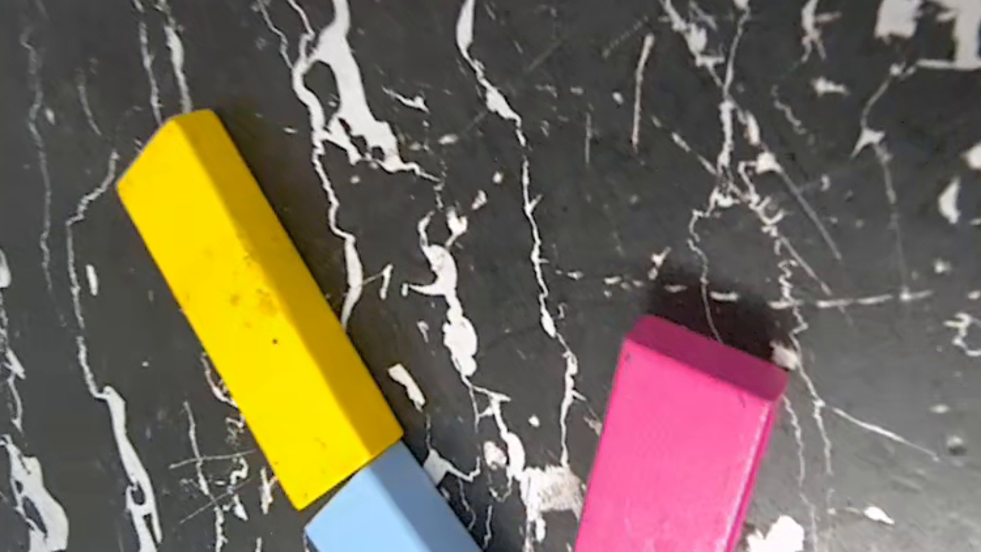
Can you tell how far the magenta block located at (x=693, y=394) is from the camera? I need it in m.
0.153
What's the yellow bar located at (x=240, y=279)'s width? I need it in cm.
3.1
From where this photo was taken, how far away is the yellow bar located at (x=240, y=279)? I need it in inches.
8.0
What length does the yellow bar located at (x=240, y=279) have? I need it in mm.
87
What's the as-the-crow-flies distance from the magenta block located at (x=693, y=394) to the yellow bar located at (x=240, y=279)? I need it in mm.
108
